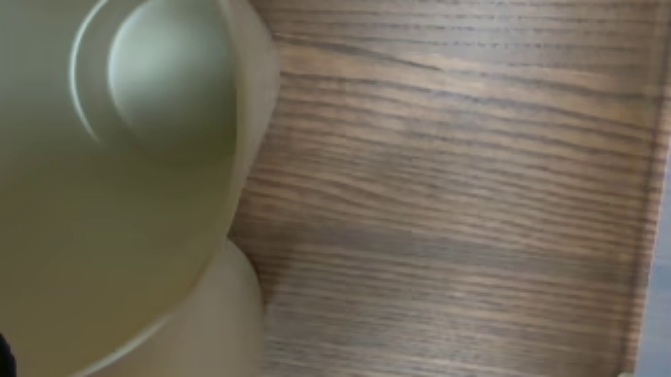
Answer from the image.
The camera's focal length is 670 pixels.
Input: Tell me the distance from the viewpoint to point (571, 281). I need it in centimeters. Tell me briefly.
Output: 27.3cm, roughly.
Input: Tell me the distance from the viewpoint to point (414, 3). I need it in centimeters. Tell me briefly.
Output: 25.4cm, roughly.
Input: Tell me the distance from the viewpoint to point (478, 17). I need it in centimeters. Tell me briefly.
Output: 25.4cm, roughly.
Input: Tell me the distance from the viewpoint to point (128, 147). I need it in centimeters. Tell me briefly.
Output: 26.5cm, roughly.
Input: Tell me the distance from the viewpoint to point (490, 46). I need it in centimeters. Tell me briefly.
Output: 25.6cm, roughly.
Input: Tell me the distance from the viewpoint to point (85, 209). I need it in centimeters. Tell me briefly.
Output: 19.5cm, roughly.
Input: What distance is point (122, 120) from the camera at in centimeters? Tell me briefly.
Output: Close to 26.6cm.
